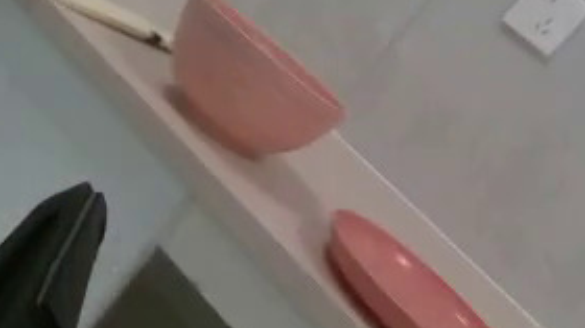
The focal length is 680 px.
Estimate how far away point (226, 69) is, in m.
0.47
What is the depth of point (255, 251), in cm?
41.9
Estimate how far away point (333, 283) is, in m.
0.42
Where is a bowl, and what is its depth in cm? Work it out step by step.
Position in the image: (249, 78)
Endpoints: (179, 18), (306, 145)
Apparent span = √((306 - 179)² + (145 - 18)²) = 180 px
Physical span ≈ 13.2 cm
Depth = focal length × physical span / apparent span = 680 × 13.2 / 180 = 49.9 cm
